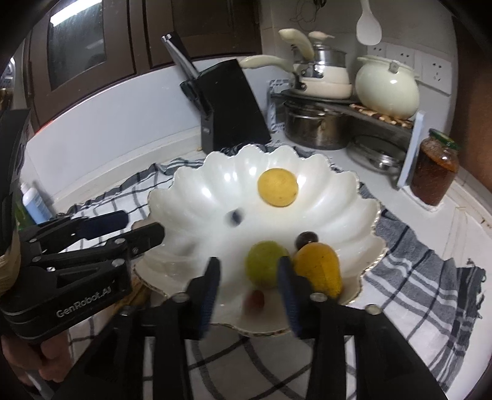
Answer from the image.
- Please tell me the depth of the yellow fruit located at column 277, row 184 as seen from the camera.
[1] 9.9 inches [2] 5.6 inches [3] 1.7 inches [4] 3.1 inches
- 1
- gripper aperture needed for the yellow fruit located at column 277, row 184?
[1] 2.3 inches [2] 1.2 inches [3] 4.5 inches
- 1
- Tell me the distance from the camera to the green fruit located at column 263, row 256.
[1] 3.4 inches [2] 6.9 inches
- 2
